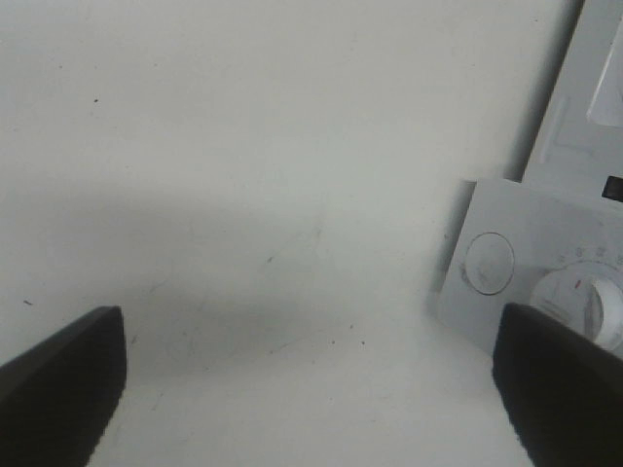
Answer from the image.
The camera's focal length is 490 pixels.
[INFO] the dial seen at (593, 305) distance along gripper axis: 77 mm.
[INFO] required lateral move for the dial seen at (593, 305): Right.
